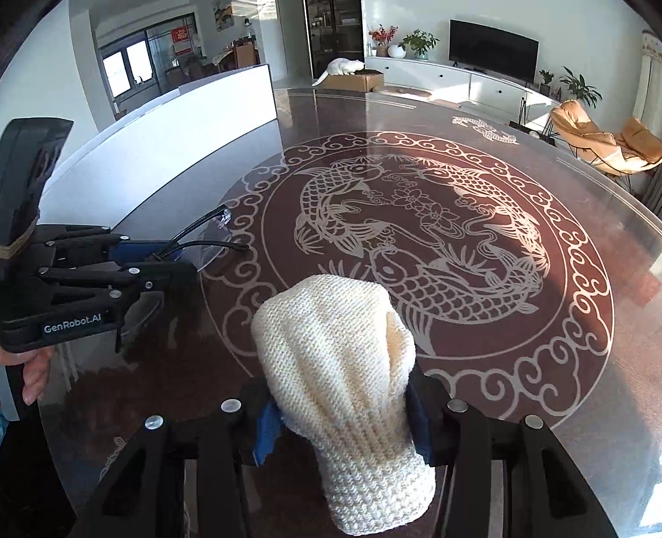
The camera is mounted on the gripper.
[INFO] direct distance the cream knitted glove at pixel (337,356)–the surface at (434,262) (inches): 4.4
[INFO] far object the surface at (369,73) vs the surface at (548,214): surface at (369,73)
[INFO] distance camera to the surface at (494,308) (inches): 5.4
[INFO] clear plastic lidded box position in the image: not in this picture
